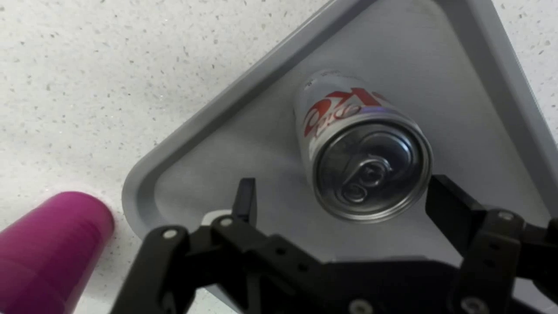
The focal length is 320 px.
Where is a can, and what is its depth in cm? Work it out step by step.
Location: (365, 146)
Opposite edges: (316, 197), (391, 105)
Span in the image = √((391 − 316)² + (197 − 105)²) = 119 px
Actual span ≈ 5.6 cm
Distance = focal length × actual span ÷ span in the image = 320 × 5.6 ÷ 119 = 15.1 cm
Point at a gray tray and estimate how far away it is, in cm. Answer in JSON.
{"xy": [425, 47], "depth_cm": 23.0}
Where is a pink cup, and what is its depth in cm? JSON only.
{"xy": [53, 242], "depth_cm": 21.1}
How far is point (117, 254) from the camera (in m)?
0.302
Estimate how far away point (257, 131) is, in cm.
25.5
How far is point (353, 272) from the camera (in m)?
0.092
